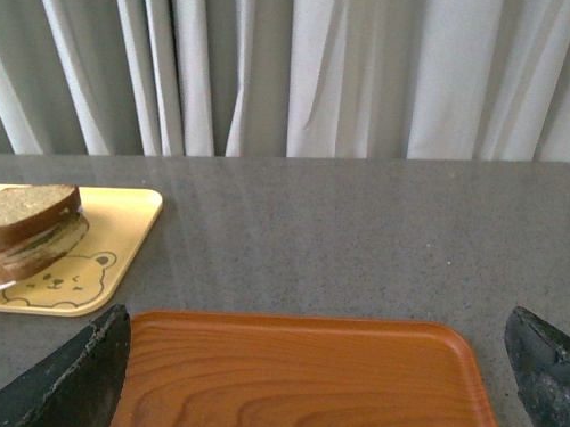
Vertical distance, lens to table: 317 mm
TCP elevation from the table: 242 mm
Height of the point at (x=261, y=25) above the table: 192 mm
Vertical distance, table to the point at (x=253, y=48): 163 mm
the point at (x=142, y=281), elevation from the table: 0 mm
